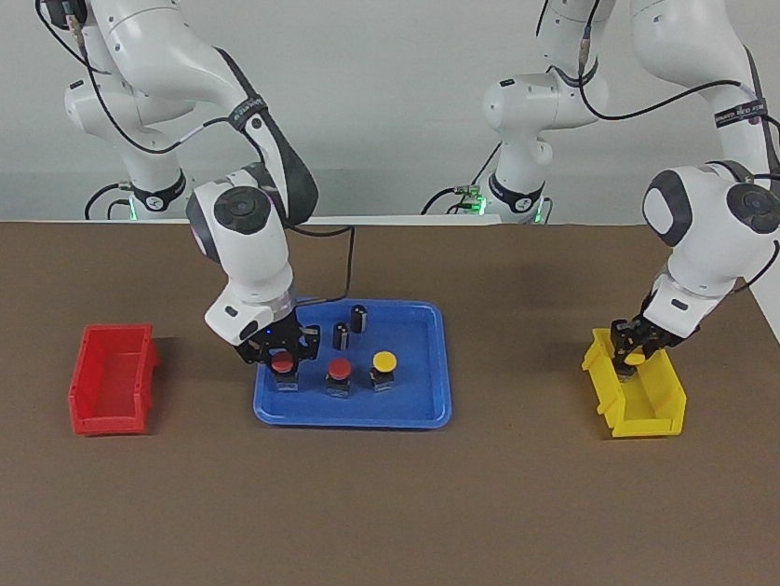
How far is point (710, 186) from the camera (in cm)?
72.9
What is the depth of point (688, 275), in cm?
76.8
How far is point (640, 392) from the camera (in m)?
1.007
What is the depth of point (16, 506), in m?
0.880
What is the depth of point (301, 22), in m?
1.501
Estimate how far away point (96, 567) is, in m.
0.830
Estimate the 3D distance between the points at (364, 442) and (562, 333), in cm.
44.3
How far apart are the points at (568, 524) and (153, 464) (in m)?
0.657
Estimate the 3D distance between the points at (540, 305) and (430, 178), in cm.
94.8
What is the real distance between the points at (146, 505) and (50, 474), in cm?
16.8
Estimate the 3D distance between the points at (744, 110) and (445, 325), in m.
0.546
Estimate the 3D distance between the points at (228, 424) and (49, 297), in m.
0.462
